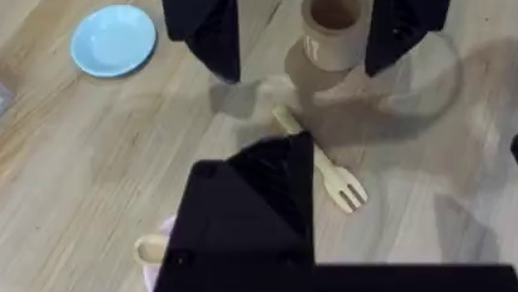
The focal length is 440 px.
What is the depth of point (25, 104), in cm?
39.9
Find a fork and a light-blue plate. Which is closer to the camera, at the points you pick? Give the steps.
Fork: at (343, 186), depth ≈ 36.1 cm
Light-blue plate: at (116, 38), depth ≈ 42.3 cm
Comparison: 36.1 < 42.3
Closer to the camera: fork
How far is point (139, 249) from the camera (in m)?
0.328
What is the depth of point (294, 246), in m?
0.110
